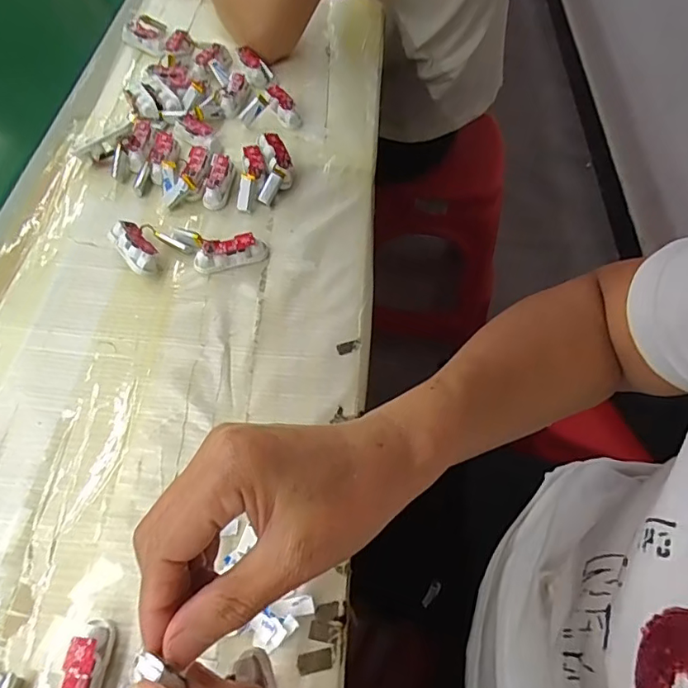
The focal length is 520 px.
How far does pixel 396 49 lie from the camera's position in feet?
2.446

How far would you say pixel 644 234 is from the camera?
131.6 cm

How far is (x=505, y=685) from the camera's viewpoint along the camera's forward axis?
0.350 metres

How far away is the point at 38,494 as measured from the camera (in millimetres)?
343

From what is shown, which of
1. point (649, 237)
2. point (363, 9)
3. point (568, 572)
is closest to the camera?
point (568, 572)

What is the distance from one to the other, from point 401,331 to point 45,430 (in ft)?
2.964

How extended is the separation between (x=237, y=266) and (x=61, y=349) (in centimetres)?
15.3

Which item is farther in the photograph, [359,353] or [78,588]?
[359,353]

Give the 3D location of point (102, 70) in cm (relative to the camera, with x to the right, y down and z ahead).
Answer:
(-28.5, -32.3, 61.3)

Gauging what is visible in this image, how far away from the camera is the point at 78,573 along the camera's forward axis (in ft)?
1.045

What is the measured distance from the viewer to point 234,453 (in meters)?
0.205

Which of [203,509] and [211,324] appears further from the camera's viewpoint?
[211,324]

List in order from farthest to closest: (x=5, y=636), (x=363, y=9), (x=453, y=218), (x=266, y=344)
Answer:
(x=453, y=218)
(x=363, y=9)
(x=266, y=344)
(x=5, y=636)

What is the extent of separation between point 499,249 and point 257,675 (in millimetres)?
1275

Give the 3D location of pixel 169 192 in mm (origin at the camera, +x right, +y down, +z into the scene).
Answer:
(-161, -140, 480)

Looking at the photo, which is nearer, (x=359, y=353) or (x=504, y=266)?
(x=359, y=353)

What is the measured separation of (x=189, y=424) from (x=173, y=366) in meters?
0.052

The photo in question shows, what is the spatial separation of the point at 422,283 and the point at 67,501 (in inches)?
33.70

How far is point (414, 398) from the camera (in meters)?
0.271

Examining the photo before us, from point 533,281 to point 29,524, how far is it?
4.231 feet

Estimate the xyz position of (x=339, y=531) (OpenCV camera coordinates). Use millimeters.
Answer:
(-2, 76, 209)

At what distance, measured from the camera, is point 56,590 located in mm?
314

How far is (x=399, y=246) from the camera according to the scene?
1.017 metres
